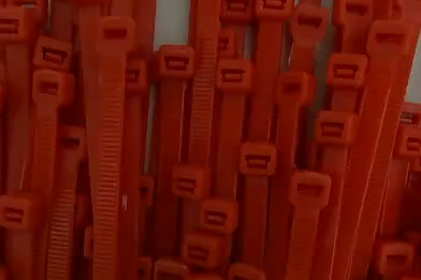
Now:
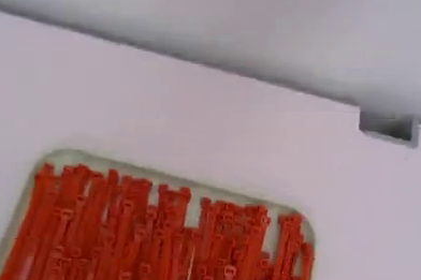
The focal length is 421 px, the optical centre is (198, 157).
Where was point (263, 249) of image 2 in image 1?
[409, 97]
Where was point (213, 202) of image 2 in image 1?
out of view
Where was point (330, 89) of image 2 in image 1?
out of view
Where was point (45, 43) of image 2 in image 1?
out of view
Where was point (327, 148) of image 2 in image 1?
out of view
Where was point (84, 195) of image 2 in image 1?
out of view
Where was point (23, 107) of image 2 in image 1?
out of view
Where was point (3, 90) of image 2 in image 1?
out of view
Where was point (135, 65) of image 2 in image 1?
out of view
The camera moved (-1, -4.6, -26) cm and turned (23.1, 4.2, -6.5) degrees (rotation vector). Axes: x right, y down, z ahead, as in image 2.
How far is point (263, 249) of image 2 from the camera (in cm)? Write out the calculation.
In image 1: (409, 97)
Lens distortion: small
Corrected for the turn = (409, 97) rotated by (-23.1, -4.2, 6.5) degrees = (374, 292)
Parallax in x = 374 − 263 = 111 px
Pixels from centre = 374 − 198 = 176 px
Depth = (focal length × move right − pixels from centre × move ahead) ÷ parallax = (421 × (-1) − 176 × (-26)) ÷ 111 = (-421 − (-4576)) ÷ 111 = 4155 ÷ 111 = 37.4 cm
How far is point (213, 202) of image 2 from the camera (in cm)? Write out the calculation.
In image 1: out of view, so can't triangulate
Depth by eye ≈ 38.5 cm
